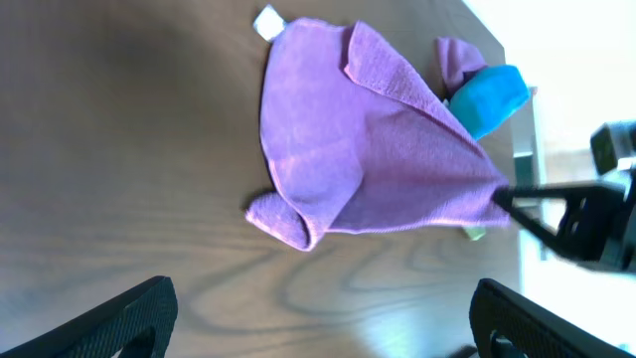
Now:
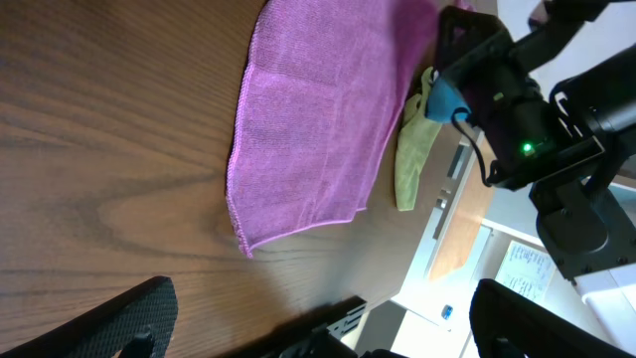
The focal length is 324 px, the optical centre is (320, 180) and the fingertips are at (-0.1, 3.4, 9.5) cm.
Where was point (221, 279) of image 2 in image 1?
[308, 348]
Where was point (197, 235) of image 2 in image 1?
[272, 309]
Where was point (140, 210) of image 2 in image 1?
[220, 297]
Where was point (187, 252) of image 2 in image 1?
[268, 326]
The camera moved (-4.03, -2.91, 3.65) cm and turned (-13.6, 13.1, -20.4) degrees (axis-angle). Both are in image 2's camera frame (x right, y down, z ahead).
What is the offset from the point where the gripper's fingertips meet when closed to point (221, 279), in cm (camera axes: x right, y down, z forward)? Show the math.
Same point in image 1: (308, 348)
Lens distortion: small
Without the rotation = (308, 348) rotated by (13.6, -13.1, 20.4) degrees = (194, 240)
Shift in y = 240 − 279 = -39 px
Pixels from centre = 240 − 180 = 60 px
Depth = (focal length × move down − pixels from centre × move ahead) ÷ shift = (324 × (-2.91) − 60 × 3.65) ÷ (-39) = (-942.84 − 219) ÷ (-39) = -1161.84 ÷ (-39) = 29.8 cm
Right of the camera ≈ -9.2 cm
Down from the camera ≈ 9.2 cm
From the fingertips = (right, down, depth) − fingertips = (-9.2, 9.2, 29.8) − (-0.1, 3.4, 9.5) = (-9.1, 5.8, 20.3) cm
Would the fingertips close on that exact spot? no
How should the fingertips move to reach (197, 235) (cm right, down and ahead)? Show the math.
Same point in image 1: (272, 309)
Lens distortion: small
Without the rotation = (272, 309) rotated by (13.6, -13.1, 20.4) degrees = (168, 196)
Shift in y = 196 − 235 = -39 px
Pixels from centre = 196 − 180 = 16 px
Depth = (focal length × move down − pixels from centre × move ahead) ÷ shift = (324 × (-2.91) − 16 × 3.65) ÷ (-39) = (-942.84 − 58.4) ÷ (-39) = -1001.24 ÷ (-39) = 25.7 cm
Right of the camera = (x − centre x) × depth ÷ focal length = (197 − 320) × 25.7 ÷ 324 = -9.8 cm
Down from the camera = (y − centre y) × depth ÷ focal length = (235 − 180) × 25.7 ÷ 324 = 4.4 cm
From the fingertips = (right, down, depth) − fingertips = (-9.8, 4.4, 25.7) − (-0.1, 3.4, 9.5) = (-9.7, 1.0, 16.2) cm
Would the fingertips close on that exact spot? no
